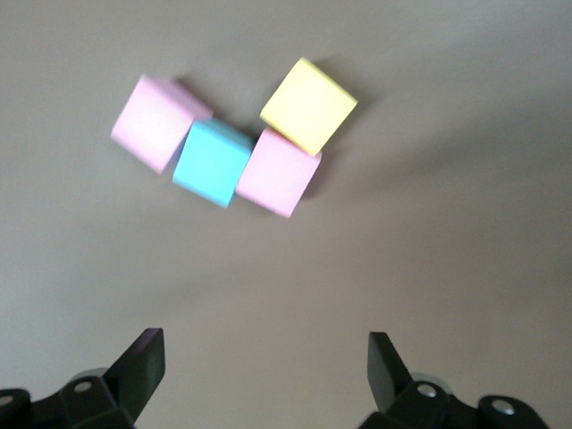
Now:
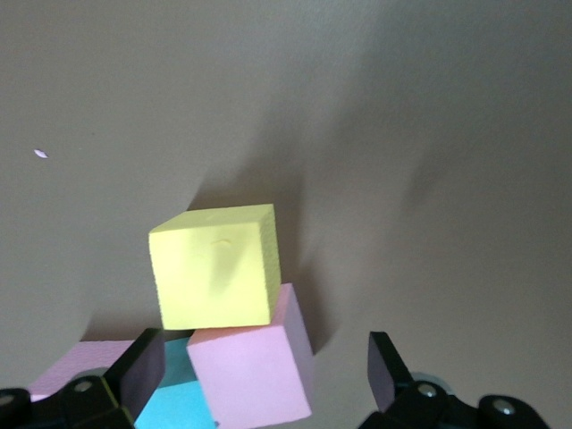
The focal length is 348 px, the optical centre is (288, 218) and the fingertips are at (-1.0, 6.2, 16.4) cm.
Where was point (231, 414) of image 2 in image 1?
[250, 182]
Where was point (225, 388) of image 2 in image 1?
[261, 167]
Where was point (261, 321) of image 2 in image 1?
[311, 152]
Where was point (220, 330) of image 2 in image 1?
[286, 139]
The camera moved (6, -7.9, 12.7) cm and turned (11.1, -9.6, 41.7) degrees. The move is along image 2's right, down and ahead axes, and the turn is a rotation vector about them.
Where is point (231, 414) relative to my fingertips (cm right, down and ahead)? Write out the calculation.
Same point in image 1: (250, 182)
Lens distortion: small
Without the rotation = (250, 182) rotated by (-11.1, 9.6, -41.7) degrees = (313, 258)
Parallax in y = 258 - 414 = -156 px
Pixels from centre = 258 - 218 = 40 px
Depth = (focal length * move down - pixels from centre * move ahead) / parallax = (348 * (-7.9) - 40 * 12.7) / (-156) = (-2749.2 - 508) / (-156) = -3257.2 / (-156) = 20.9 cm
Right of the camera = (x - centre x) * depth / focal length = (231 - 288) * 20.9 / 348 = -3.4 cm
Down from the camera = (y - centre y) * depth / focal length = (414 - 218) * 20.9 / 348 = 11.8 cm
Offset = (right, down, depth) - fingertips = (-3.4, 11.8, 20.9) - (-1.0, 6.2, 16.4) = (-2.4, 5.6, 4.5) cm
Between the fingers? no
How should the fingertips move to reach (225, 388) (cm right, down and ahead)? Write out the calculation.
Same point in image 1: (261, 167)
Lens distortion: small
Without the rotation = (261, 167) rotated by (-11.1, 9.6, -41.7) degrees = (311, 239)
Parallax in y = 239 - 388 = -149 px
Pixels from centre = 239 - 218 = 21 px
Depth = (focal length * move down - pixels from centre * move ahead) / parallax = (348 * (-7.9) - 21 * 12.7) / (-149) = (-2749.2 - 266.7) / (-149) = -3015.9 / (-149) = 20.2 cm
Right of the camera = (x - centre x) * depth / focal length = (225 - 288) * 20.2 / 348 = -3.7 cm
Down from the camera = (y - centre y) * depth / focal length = (388 - 218) * 20.2 / 348 = 9.9 cm
Offset = (right, down, depth) - fingertips = (-3.7, 9.9, 20.2) - (-1.0, 6.2, 16.4) = (-2.7, 3.7, 3.8) cm
Between the fingers? no
